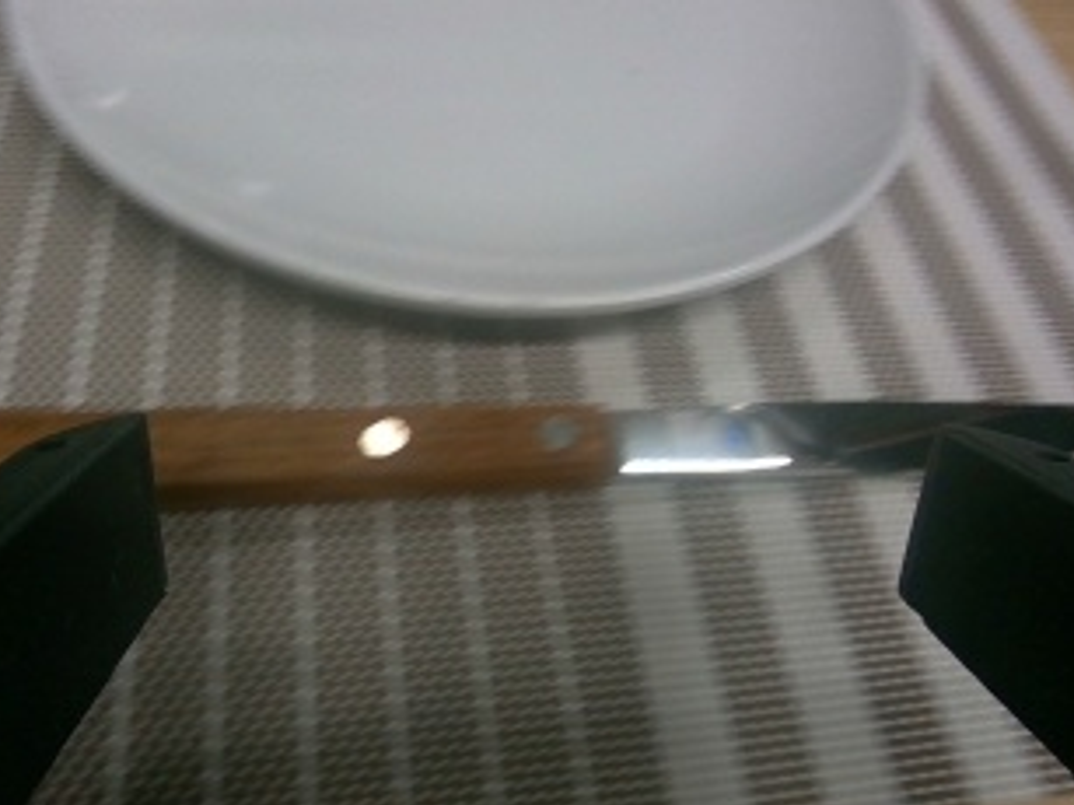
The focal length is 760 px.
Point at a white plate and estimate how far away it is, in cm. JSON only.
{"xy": [474, 155], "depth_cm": 16.3}
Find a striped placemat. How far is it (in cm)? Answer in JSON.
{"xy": [634, 659], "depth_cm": 11.6}
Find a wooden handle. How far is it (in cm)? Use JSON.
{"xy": [243, 456], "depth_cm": 11.4}
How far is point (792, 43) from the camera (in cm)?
18.3
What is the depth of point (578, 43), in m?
0.184
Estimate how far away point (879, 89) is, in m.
0.165
